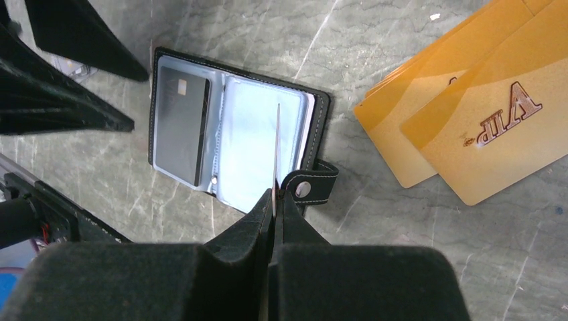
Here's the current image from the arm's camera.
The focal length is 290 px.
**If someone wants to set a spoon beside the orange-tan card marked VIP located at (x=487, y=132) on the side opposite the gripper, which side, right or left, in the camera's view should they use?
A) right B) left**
A) right

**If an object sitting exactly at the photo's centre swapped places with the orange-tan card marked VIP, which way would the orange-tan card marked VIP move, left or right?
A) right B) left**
B) left

